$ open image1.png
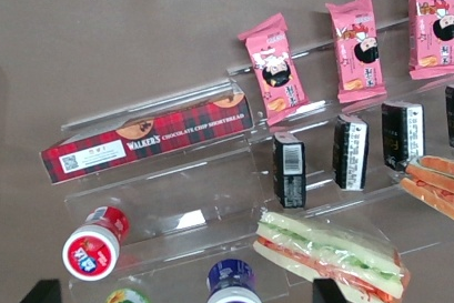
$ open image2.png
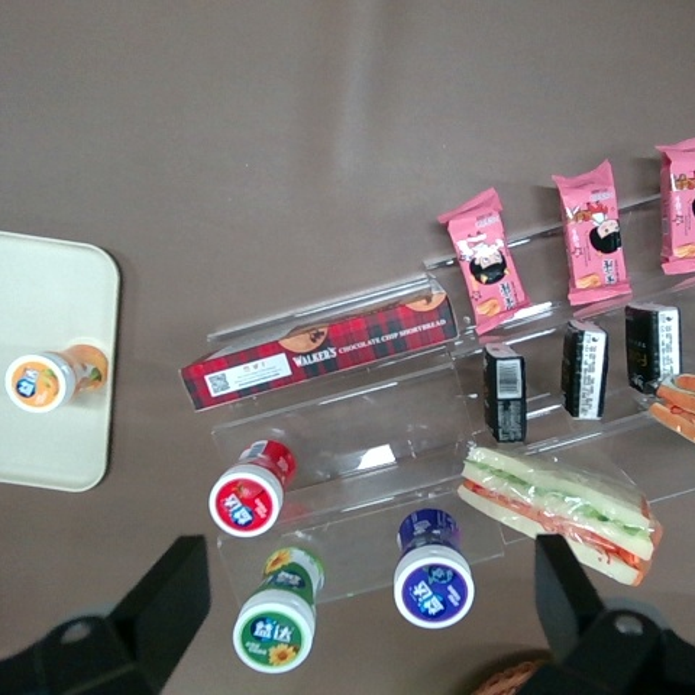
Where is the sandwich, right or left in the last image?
right
